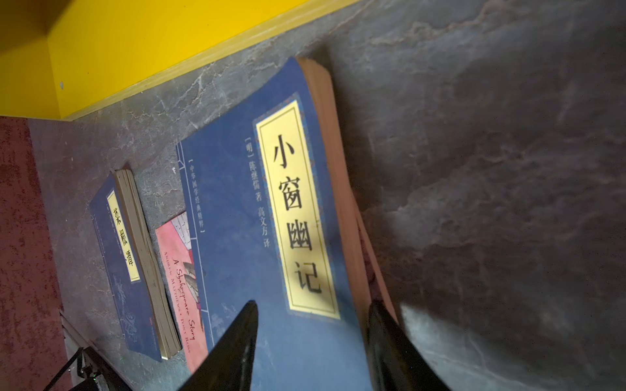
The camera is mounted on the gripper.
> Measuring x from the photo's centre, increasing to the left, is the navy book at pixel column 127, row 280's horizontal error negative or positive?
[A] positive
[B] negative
A
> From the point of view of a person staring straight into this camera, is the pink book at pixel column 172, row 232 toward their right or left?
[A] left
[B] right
B
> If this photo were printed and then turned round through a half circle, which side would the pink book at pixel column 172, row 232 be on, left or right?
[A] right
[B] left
A
